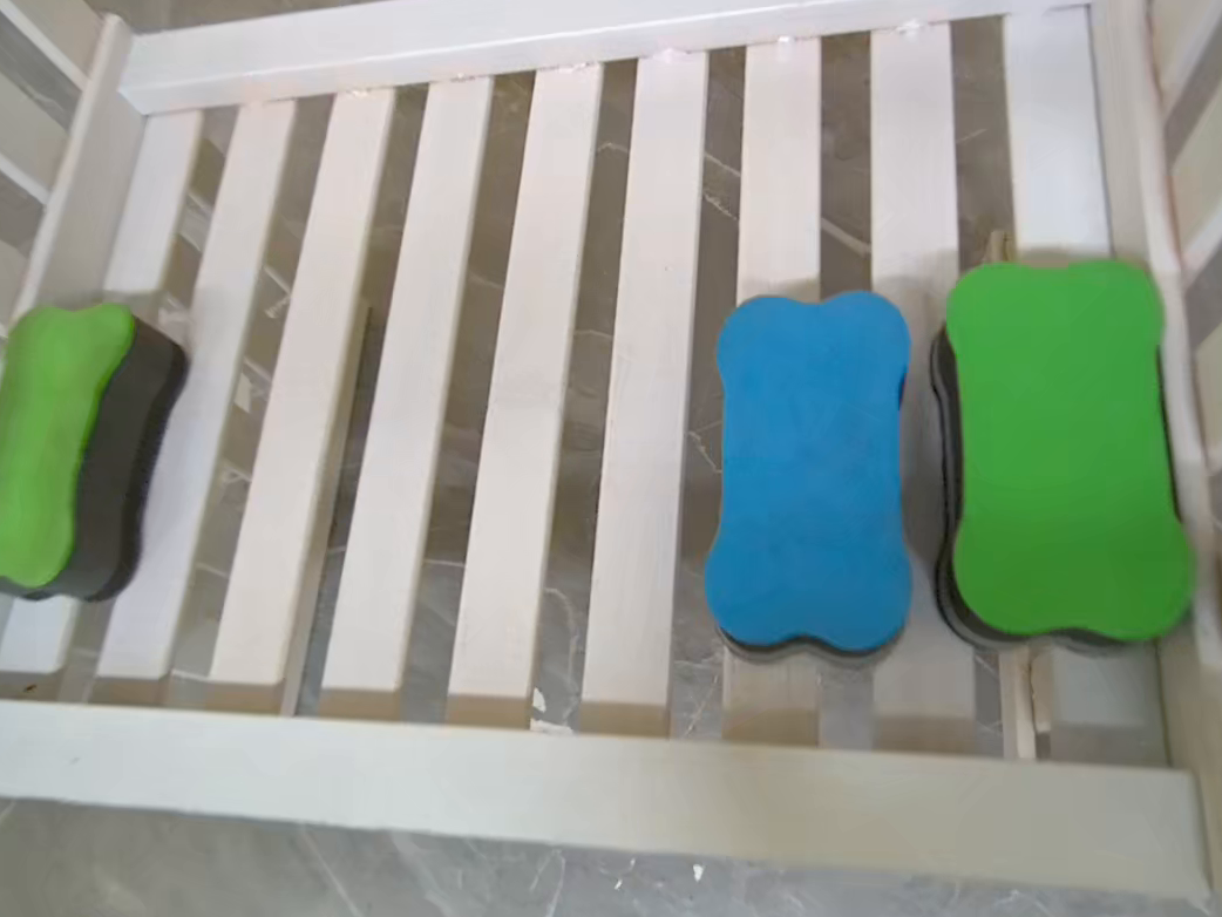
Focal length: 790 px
> How wide is the blue eraser, so I know how far to open the claw? Measure in metres. Roughly is fine.
about 0.03 m
> Length of the blue eraser (longest side)? Measure in metres. Roughly is fine.
about 0.07 m
